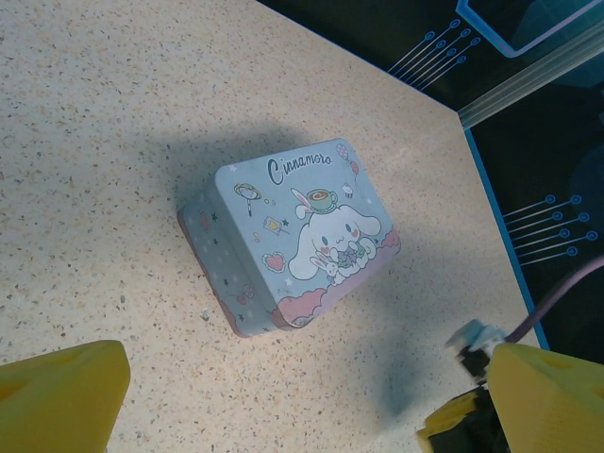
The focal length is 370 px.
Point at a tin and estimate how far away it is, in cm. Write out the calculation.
Position in the image: (293, 245)
Edges: (253, 159), (328, 306)
Apparent size = √((328 − 253)² + (306 − 159)²) = 165 px
True size ≈ 12.7 cm
Depth = focal length × true size ÷ apparent size = 370 × 12.7 ÷ 165 = 28.5 cm
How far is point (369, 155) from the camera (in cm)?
53.5
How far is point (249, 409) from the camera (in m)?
0.29
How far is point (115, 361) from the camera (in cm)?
8.9
